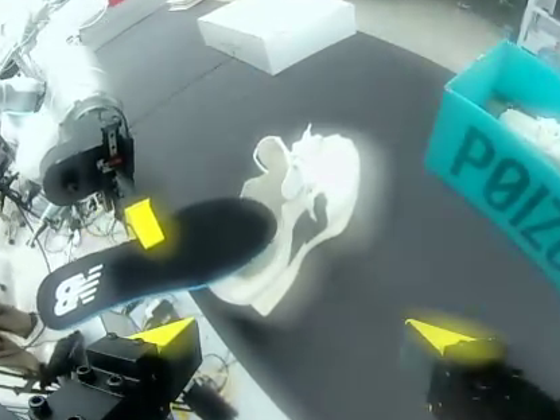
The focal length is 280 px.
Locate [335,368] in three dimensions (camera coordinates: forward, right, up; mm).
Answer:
(307, 66, -195)

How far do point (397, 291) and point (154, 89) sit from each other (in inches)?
31.52

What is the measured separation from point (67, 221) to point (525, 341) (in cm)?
233.9

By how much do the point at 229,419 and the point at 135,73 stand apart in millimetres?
1276

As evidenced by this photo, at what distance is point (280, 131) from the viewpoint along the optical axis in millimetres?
515

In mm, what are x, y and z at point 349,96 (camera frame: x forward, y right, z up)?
(529, 135, 230)

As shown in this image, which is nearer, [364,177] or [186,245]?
[186,245]

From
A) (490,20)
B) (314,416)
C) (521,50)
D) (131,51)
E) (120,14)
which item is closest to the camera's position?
(314,416)

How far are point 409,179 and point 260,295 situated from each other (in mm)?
283

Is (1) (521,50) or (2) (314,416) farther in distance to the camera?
(1) (521,50)

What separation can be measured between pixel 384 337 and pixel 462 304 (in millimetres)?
116

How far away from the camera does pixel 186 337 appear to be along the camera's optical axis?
9.6 centimetres

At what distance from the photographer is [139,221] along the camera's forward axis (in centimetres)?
23.1

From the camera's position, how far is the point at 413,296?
0.33 metres

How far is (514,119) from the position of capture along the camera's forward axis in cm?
35.9

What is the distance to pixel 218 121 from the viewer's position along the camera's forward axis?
56.9cm

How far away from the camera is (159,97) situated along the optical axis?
0.69 m

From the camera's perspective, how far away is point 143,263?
22.4 cm

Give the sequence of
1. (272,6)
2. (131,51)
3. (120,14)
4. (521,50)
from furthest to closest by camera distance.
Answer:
1. (120,14)
2. (131,51)
3. (272,6)
4. (521,50)

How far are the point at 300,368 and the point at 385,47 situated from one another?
0.72 meters

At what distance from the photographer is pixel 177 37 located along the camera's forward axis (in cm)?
92.4

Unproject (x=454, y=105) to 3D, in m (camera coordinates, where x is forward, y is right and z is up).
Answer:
(0.291, 0.215, 0.134)

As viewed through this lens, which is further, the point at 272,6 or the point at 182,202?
the point at 272,6
